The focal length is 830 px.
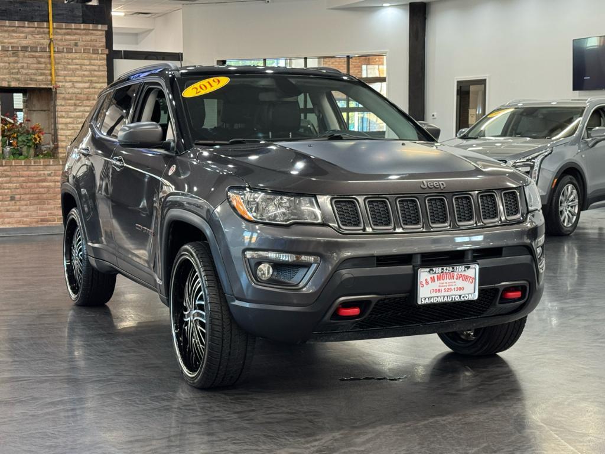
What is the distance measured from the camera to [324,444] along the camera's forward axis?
133 inches

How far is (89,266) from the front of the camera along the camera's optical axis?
19.7 feet

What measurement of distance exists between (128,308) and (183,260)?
2.36 m

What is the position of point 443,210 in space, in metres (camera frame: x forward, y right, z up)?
(3.78, 0.64, 0.08)

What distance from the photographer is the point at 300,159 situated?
3.88 m

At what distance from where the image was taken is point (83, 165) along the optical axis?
5797 millimetres

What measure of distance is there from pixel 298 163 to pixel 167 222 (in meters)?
0.82

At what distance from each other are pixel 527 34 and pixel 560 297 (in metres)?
13.3

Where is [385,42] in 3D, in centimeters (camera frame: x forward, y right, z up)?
(2158, 215, 476)

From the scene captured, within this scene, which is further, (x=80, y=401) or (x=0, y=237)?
(x=0, y=237)

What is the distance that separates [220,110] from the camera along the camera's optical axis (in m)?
4.57

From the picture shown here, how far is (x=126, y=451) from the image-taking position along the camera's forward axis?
3336 mm

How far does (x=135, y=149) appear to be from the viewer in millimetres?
4934

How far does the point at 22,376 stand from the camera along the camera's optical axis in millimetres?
4488

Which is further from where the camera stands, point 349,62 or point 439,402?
point 349,62

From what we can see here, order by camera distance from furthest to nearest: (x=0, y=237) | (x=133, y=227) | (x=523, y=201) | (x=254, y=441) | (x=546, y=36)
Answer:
(x=546, y=36), (x=0, y=237), (x=133, y=227), (x=523, y=201), (x=254, y=441)

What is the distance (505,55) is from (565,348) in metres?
15.2

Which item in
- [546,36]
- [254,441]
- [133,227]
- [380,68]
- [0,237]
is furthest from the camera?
[380,68]

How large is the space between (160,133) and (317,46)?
18.3 meters

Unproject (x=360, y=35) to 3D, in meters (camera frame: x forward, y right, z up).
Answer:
(21.78, 1.52, 4.99)

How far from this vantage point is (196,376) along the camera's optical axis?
4090mm

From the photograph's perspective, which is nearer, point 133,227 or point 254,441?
point 254,441

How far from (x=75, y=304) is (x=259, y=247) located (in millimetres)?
3271
